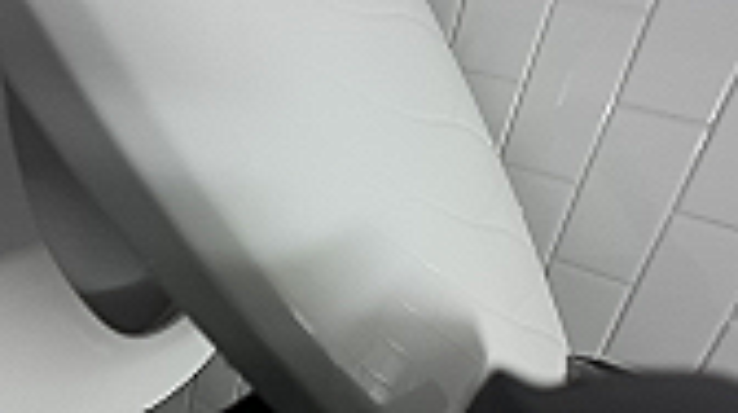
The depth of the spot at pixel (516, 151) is 38.7 cm.
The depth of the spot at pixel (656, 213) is 35.4 cm.
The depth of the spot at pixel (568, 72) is 35.7 cm.
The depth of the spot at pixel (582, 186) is 36.9 cm.
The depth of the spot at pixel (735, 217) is 34.1 cm.
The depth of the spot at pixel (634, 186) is 35.7 cm.
